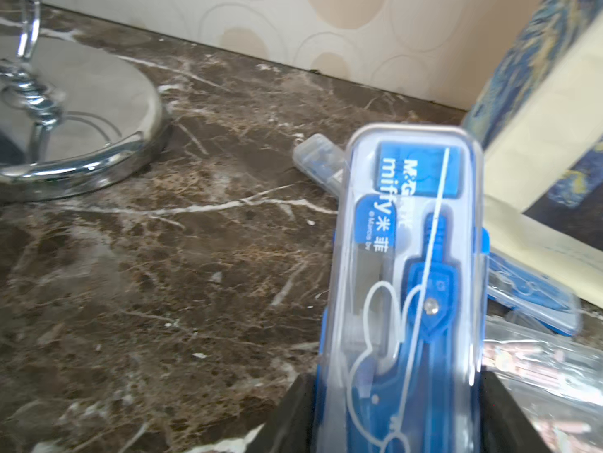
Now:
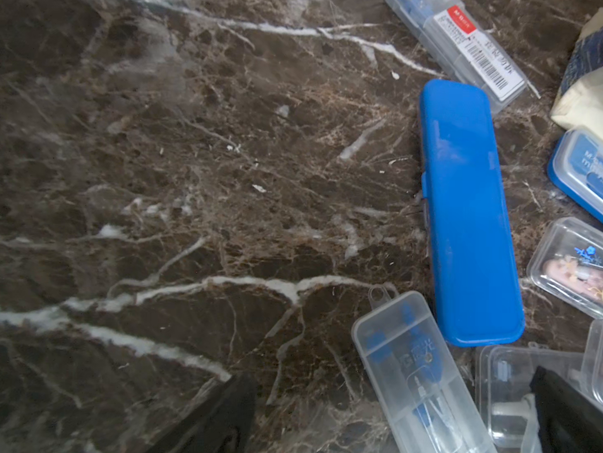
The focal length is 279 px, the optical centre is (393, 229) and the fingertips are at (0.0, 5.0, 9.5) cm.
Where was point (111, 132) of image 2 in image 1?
[42, 343]
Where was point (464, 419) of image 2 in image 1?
out of view
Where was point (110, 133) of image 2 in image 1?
[41, 345]
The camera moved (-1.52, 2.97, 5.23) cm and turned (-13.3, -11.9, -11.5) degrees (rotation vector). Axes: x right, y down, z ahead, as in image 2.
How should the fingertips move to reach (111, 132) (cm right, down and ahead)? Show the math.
Same point in image 1: (42, 343)
Lens distortion: small, but non-square pixels can throw off triangulation
Depth by eye ≈ 14.6 cm
Right of the camera ≈ -14.8 cm
Down from the camera ≈ -4.8 cm
Offset = (right, down, depth) − fingertips = (-14.8, -4.8, 14.6) − (0.0, 5.0, 9.5) = (-14.8, -9.8, 5.1) cm
Between the fingers? no
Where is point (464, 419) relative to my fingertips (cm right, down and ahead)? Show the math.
Same point in image 1: out of view, so can't triangulate
Depth by eye ≈ 14.2 cm
Right of the camera ≈ 3.7 cm
Down from the camera ≈ 9.1 cm
Offset = (right, down, depth) − fingertips = (3.7, 9.1, 14.2) − (0.0, 5.0, 9.5) = (3.7, 4.1, 4.7) cm
Between the fingers? no
